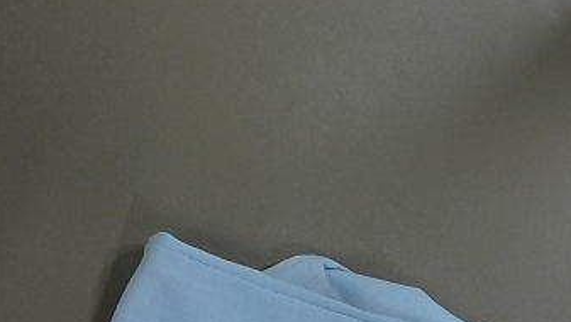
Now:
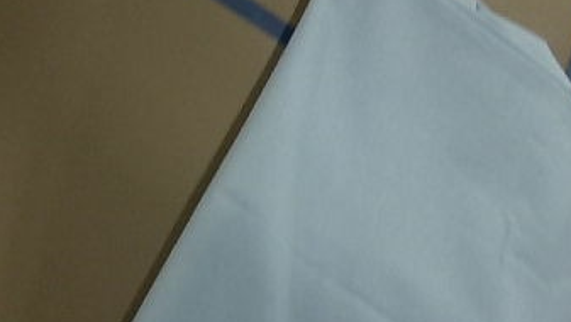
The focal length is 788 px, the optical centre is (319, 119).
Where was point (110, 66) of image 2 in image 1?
out of view
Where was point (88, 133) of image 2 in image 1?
out of view
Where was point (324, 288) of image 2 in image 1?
out of view
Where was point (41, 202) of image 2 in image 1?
out of view
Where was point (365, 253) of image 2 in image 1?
out of view
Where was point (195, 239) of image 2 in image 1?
out of view
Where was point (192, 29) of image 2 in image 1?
out of view
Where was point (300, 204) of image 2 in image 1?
out of view
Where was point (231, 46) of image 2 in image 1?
out of view
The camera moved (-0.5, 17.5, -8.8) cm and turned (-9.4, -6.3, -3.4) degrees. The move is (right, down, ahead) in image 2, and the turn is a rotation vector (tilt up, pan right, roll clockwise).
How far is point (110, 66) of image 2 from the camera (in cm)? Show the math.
In image 1: out of view, so can't triangulate
Estimated depth ≈ 32.2 cm
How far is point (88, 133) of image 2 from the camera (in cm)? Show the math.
In image 1: out of view, so can't triangulate
Estimated depth ≈ 31.5 cm
